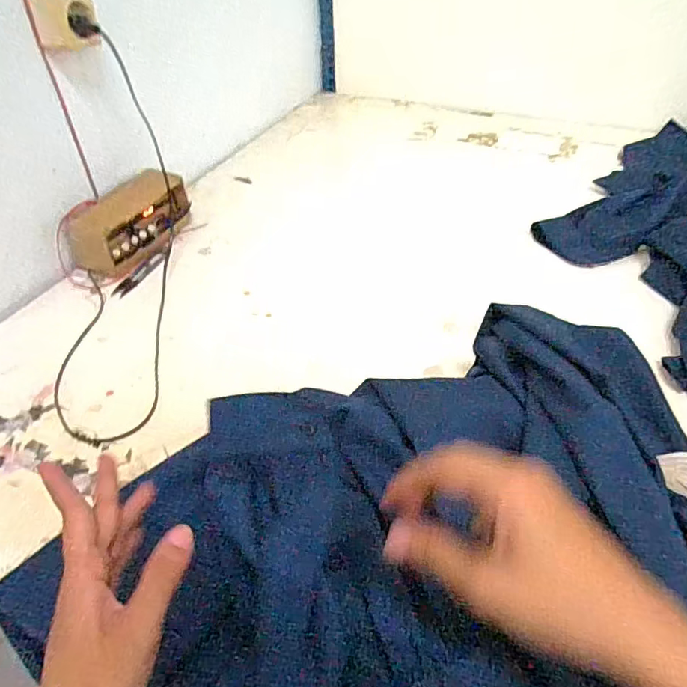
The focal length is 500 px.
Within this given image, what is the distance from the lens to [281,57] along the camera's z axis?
1089mm

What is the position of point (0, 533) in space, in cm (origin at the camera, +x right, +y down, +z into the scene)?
(-30.2, 16.7, 43.8)

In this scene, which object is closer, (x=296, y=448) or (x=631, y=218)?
(x=296, y=448)

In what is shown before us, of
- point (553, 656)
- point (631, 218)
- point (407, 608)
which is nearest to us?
point (553, 656)

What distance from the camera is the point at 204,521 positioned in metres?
0.372

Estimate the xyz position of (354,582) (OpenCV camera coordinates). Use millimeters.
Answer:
(8, 184, 383)

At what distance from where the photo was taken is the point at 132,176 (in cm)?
74.7

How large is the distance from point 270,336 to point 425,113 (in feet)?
2.492

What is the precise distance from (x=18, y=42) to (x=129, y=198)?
21.2 cm

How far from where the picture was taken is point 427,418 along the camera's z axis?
47.7 centimetres

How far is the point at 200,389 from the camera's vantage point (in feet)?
1.812

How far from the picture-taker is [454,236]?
77.2 cm

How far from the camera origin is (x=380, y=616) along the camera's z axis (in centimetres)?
37.0

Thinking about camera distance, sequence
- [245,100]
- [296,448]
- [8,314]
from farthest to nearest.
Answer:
[245,100] > [8,314] > [296,448]

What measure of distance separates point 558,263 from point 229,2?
74.7 centimetres

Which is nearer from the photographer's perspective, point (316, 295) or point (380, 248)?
point (316, 295)

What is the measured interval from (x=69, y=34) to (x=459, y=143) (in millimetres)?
713

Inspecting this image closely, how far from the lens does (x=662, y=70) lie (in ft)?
3.940

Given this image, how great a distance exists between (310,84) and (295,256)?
67.2 cm

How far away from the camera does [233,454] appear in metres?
0.413

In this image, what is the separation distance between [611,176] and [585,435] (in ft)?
2.058

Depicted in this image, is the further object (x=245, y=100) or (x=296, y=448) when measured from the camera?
(x=245, y=100)

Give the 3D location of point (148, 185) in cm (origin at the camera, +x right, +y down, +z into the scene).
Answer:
(-29.5, -23.9, 75.5)
